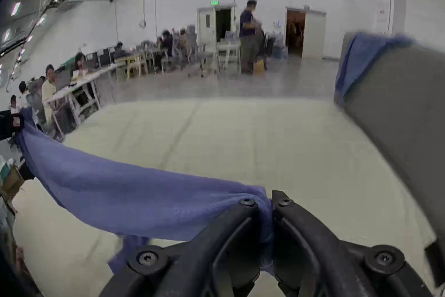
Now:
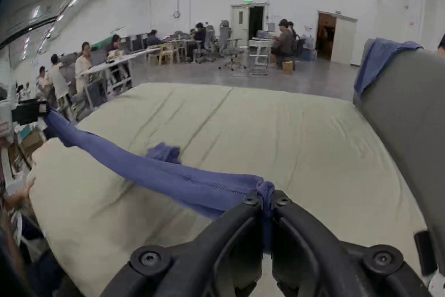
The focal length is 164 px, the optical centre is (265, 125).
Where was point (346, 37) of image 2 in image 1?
[316, 31]
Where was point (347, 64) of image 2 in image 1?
[319, 58]
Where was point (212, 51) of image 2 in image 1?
[180, 58]
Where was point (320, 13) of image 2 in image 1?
[288, 10]
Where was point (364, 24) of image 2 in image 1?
[333, 17]
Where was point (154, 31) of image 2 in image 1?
[120, 44]
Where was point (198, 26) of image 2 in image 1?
[165, 34]
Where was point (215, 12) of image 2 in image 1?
[182, 17]
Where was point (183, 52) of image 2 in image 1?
[150, 62]
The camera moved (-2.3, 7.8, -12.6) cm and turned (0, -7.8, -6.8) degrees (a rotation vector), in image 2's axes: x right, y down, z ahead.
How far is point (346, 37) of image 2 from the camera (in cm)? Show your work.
Match in image 1: (316, 31)
Lens distortion: too large to triangulate
Depth by eye ≈ 563.8 cm
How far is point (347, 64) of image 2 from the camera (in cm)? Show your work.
Match in image 1: (319, 58)
Lens distortion: too large to triangulate
Depth by eye ≈ 619.7 cm
